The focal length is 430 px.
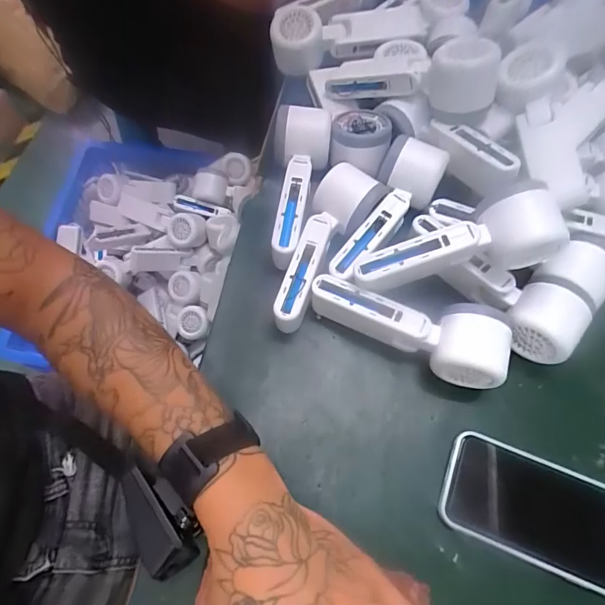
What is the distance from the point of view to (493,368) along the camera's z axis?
325 millimetres

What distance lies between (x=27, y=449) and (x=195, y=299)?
38.1 centimetres

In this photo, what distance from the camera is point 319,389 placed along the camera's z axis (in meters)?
0.363

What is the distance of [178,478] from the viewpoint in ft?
0.874

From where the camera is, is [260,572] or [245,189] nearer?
[260,572]

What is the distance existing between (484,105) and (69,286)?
15.33 inches

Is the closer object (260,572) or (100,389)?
(260,572)

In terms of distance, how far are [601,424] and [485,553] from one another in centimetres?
14.9

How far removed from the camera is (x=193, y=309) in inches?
28.21

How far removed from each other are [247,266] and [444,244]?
7.65 inches

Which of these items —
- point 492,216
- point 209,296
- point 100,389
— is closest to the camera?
point 100,389

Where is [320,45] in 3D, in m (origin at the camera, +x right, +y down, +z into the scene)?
(0.019, -0.278, 0.465)

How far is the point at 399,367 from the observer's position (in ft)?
1.230

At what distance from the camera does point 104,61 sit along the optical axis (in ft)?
2.538

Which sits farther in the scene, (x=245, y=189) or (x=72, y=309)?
(x=245, y=189)

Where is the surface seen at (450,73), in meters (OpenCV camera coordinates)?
(0.131, -0.202, 0.382)

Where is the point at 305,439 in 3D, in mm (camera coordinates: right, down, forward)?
(2, 111, 347)

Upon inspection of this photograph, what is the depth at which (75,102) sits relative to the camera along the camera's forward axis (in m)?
1.405

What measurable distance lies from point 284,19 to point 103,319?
364 millimetres

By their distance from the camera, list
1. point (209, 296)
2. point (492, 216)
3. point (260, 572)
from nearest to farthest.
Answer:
point (260, 572), point (492, 216), point (209, 296)

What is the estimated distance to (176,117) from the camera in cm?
80.6

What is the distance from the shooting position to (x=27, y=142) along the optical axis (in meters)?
1.276
